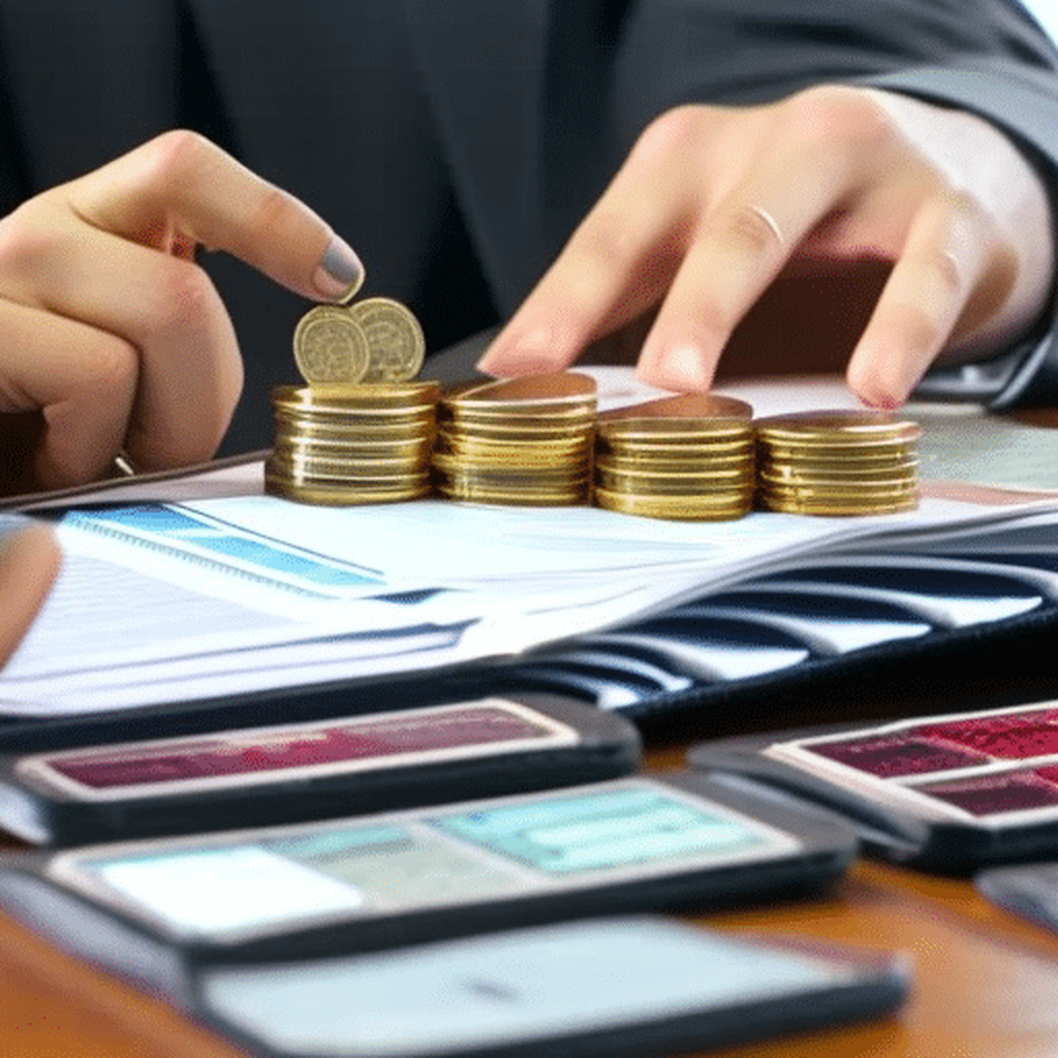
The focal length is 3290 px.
Ignore everything else; how wide is the coin stack near (354, 410)? No need to be exact.
I'd estimate 0.03 m.
Please report the distance between the lens and the coin stack near (354, 410). No need to be exact.
That's 0.53 m.
Give the depth of the gold coin near (837, 428) relative to the camera. No need to be exact.
Roughly 0.52 m.
